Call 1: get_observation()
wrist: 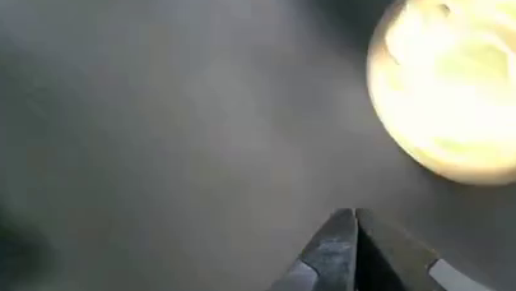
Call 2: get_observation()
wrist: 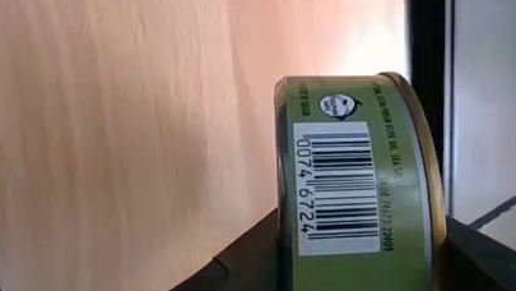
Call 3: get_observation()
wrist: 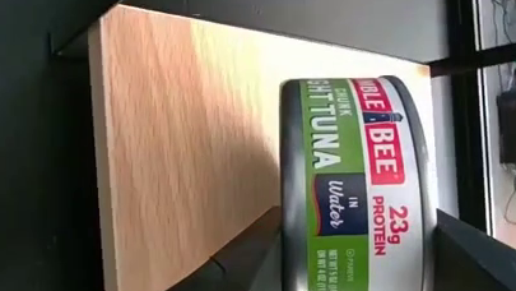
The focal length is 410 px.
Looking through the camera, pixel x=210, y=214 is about 6.3 inches away.
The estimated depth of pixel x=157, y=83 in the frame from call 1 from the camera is 10.2 inches.
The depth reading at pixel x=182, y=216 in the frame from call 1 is 9.8 inches.
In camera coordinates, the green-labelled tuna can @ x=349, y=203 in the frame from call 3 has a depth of 3.4 inches.
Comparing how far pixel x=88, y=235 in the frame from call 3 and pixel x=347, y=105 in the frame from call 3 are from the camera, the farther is pixel x=88, y=235 in the frame from call 3.
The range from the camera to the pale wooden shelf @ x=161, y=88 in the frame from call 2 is 6.3 inches.
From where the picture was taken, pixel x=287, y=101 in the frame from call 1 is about 9.0 inches away.
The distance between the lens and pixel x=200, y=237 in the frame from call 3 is 6.1 inches.
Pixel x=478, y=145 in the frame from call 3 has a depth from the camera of 14.1 inches.
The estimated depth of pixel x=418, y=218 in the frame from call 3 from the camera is 3.3 inches.
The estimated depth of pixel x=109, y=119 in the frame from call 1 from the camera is 10.6 inches.
